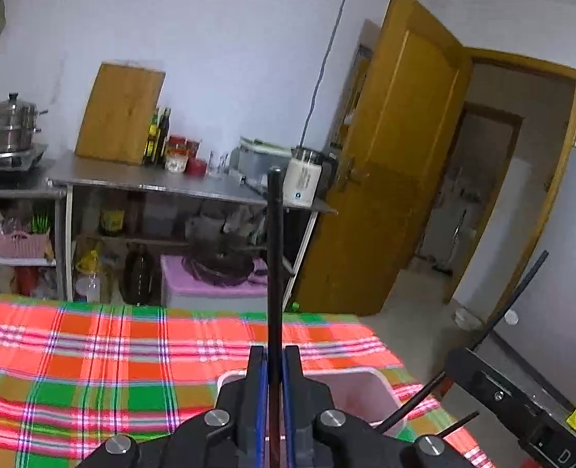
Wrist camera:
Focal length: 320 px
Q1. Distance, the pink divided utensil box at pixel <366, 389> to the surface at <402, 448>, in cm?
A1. about 21.5 cm

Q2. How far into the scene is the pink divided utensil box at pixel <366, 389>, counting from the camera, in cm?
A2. about 25.8 cm

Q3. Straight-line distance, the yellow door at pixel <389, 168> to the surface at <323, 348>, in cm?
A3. about 135.7 cm

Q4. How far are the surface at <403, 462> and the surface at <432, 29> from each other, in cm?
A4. about 194.9 cm

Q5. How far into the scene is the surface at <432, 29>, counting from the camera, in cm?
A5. about 137.4 cm

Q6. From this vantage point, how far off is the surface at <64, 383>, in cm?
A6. about 27.2 cm

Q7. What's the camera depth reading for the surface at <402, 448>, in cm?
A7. about 6.5 cm

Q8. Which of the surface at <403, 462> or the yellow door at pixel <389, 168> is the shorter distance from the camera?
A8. the surface at <403, 462>

